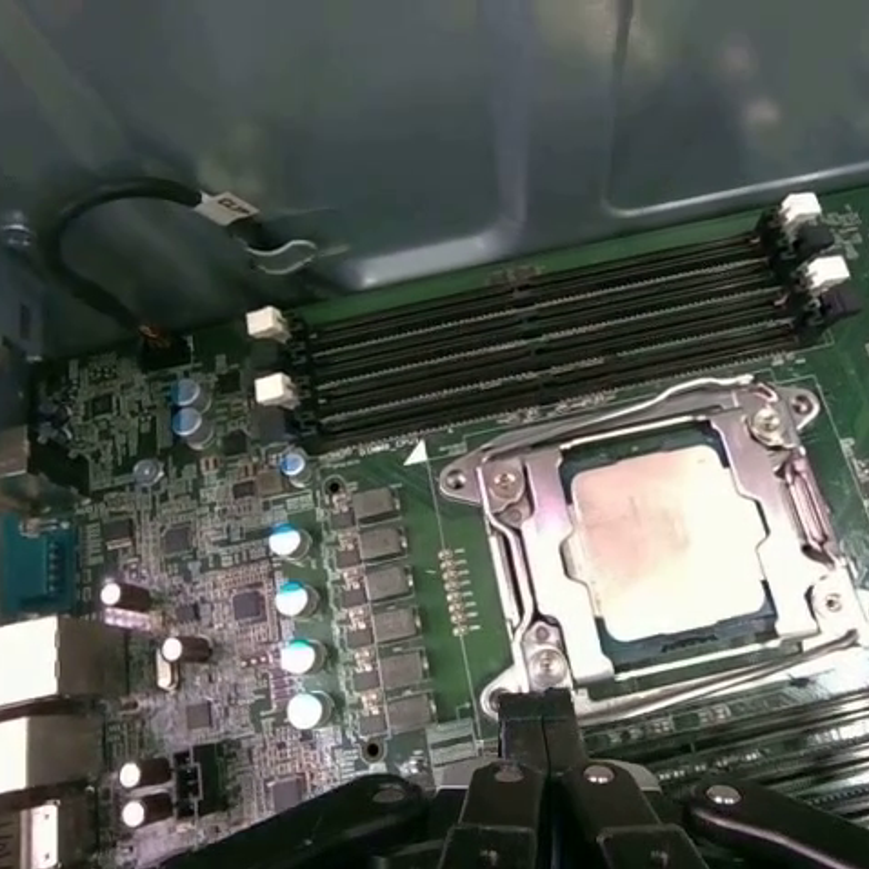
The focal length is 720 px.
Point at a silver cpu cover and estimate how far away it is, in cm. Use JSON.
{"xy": [702, 531], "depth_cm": 17.5}
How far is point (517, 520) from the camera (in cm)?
18.2
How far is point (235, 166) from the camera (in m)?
0.162
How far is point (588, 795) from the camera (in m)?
0.103
